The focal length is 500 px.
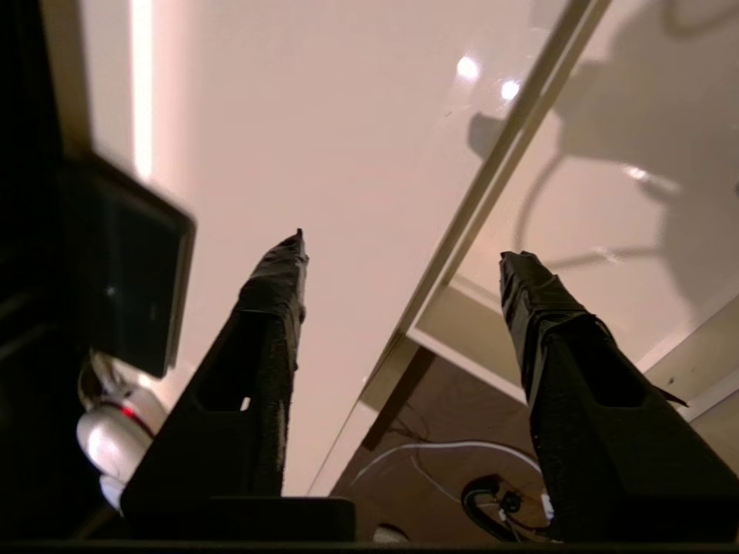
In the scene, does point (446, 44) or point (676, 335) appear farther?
point (676, 335)

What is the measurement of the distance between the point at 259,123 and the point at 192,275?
0.484 feet

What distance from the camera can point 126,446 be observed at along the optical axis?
0.513 metres

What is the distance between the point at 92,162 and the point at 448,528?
1.171 m

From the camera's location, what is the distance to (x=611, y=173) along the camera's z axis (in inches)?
12.81

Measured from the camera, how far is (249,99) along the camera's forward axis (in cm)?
26.2

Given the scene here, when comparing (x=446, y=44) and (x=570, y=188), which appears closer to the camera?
(x=446, y=44)

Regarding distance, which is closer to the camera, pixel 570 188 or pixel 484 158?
pixel 484 158

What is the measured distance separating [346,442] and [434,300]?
124 millimetres

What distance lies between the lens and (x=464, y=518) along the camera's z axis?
1166 mm

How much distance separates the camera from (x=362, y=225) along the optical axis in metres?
0.268

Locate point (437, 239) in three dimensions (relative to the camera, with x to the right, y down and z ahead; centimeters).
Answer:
(3.3, -1.8, 24.7)

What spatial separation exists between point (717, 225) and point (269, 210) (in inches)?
10.87

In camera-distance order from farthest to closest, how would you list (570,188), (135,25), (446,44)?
1. (570,188)
2. (135,25)
3. (446,44)

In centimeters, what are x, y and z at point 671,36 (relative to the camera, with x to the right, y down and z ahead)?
(16.2, -12.9, 27.4)

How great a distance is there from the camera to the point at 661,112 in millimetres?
295

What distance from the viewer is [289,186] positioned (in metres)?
0.279

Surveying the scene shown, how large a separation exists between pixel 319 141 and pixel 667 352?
1.001ft

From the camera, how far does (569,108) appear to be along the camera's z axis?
1.034 feet

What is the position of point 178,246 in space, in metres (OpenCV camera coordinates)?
(-0.129, -0.021, 0.338)

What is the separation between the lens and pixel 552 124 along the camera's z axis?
0.324m

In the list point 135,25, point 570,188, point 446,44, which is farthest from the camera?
point 570,188

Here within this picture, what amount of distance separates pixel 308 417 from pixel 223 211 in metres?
0.170
